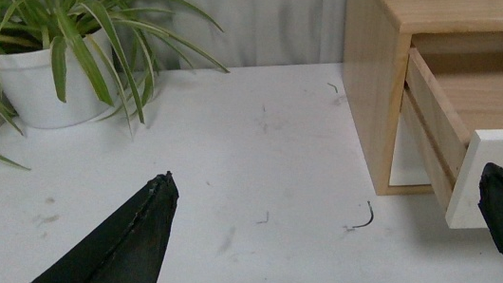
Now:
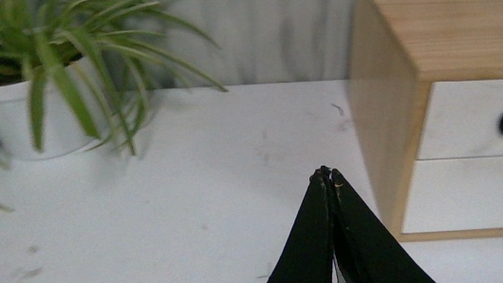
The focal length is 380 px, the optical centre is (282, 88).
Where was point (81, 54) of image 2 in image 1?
[96, 27]
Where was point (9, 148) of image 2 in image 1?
[24, 118]
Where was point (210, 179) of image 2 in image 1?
[213, 145]
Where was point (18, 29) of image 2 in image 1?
[39, 3]
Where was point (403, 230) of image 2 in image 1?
[390, 182]
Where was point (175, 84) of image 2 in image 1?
[179, 66]
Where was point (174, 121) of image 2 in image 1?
[179, 96]
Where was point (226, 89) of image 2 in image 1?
[228, 71]
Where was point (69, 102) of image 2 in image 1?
[85, 68]
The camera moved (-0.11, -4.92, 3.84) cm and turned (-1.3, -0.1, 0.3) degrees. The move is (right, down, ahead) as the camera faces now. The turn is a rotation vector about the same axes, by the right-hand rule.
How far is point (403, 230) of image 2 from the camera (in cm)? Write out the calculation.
Same point in image 1: (390, 182)
Lens distortion: small
With the camera's turn undone = (390, 182) rotated by (1.3, 0.1, -0.3) degrees = (391, 172)
Shift in y = 172 − 230 = -58 px
Pixels from centre = 172 − 88 = 84 px
Depth = (focal length × move down − pixels from centre × move ahead) / shift = (380 × (-4.92) − 84 × 3.84) / (-58) = (-1869.6 − 322.56) / (-58) = -2192.16 / (-58) = 37.8 cm
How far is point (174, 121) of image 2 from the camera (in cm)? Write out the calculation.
Same point in image 1: (179, 96)
Lens distortion: small
With the camera's turn undone = (179, 96) rotated by (1.3, 0.1, -0.3) degrees = (180, 88)
Shift in y = 88 − 121 = -33 px
Pixels from centre = 88 − 88 = 0 px
Depth = (focal length × move down − pixels from centre × move ahead) / shift = (380 × (-4.92) − 0 × 3.84) / (-33) = (-1869.6 − 0) / (-33) = -1869.6 / (-33) = 56.7 cm
